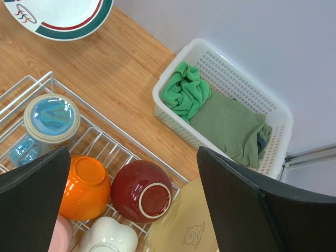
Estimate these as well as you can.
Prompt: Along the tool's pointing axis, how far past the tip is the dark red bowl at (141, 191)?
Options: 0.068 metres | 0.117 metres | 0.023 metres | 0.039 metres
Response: 0.068 metres

